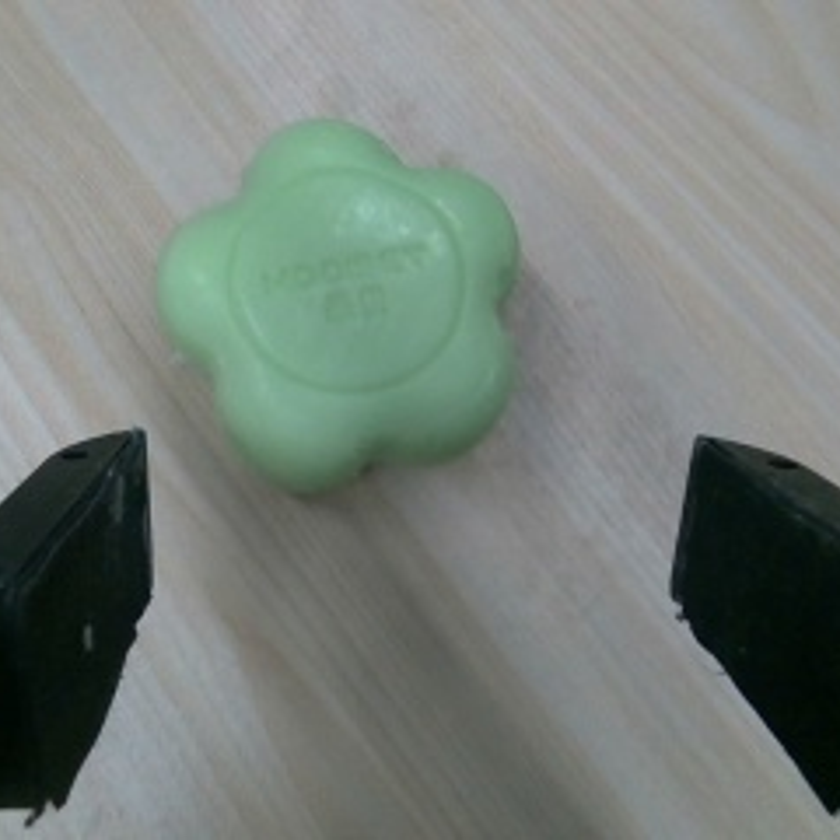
How much jaw opening does the green flower-shaped soap require?
Answer: ~59 mm
